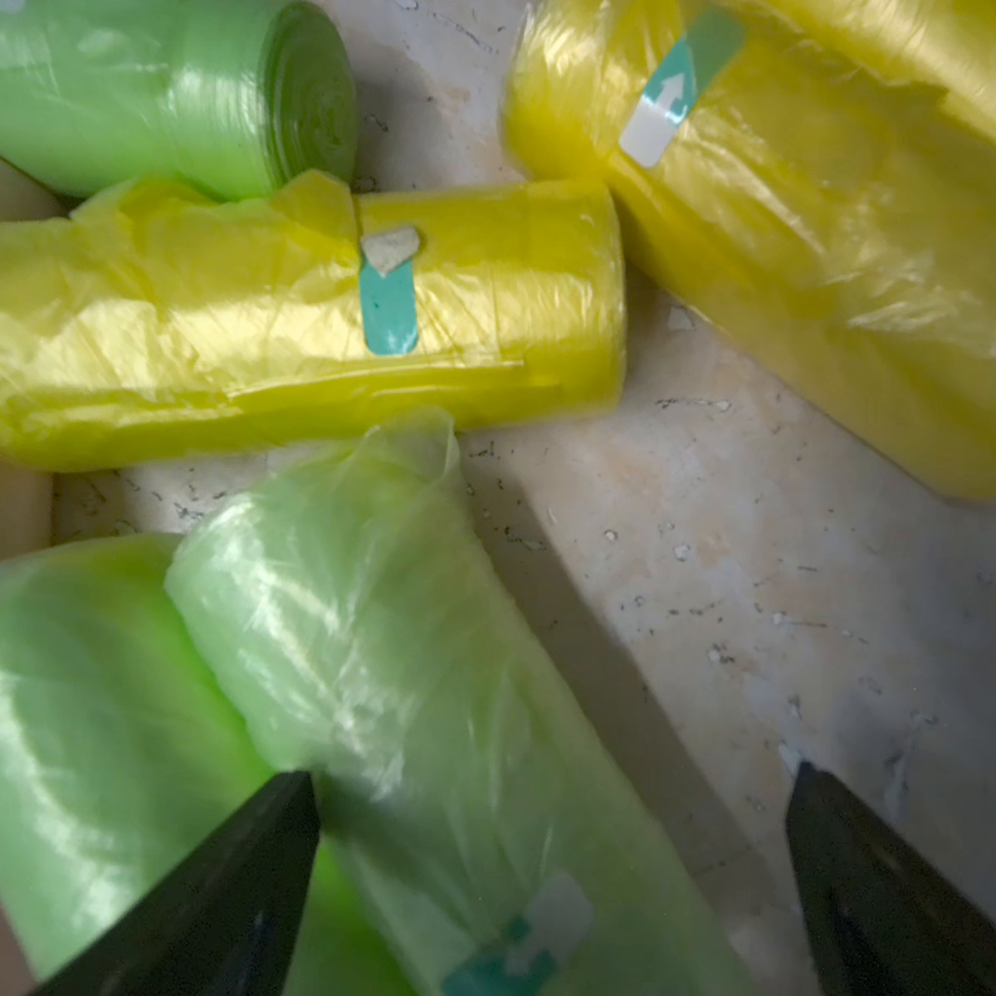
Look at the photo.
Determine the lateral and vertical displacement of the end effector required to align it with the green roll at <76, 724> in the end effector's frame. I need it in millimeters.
78 to the left; 13 up
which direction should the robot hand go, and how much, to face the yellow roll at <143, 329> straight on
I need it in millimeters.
73 to the left; 66 up
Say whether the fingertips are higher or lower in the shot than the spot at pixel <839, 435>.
Lower
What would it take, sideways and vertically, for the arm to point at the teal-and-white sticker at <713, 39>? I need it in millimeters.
32 to the right; 111 up
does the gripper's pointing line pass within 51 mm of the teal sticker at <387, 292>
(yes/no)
No
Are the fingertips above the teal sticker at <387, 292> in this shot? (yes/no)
No
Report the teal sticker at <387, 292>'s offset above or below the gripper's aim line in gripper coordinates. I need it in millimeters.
72 up
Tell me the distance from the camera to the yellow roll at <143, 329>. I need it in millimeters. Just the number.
102
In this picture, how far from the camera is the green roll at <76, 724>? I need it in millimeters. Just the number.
93
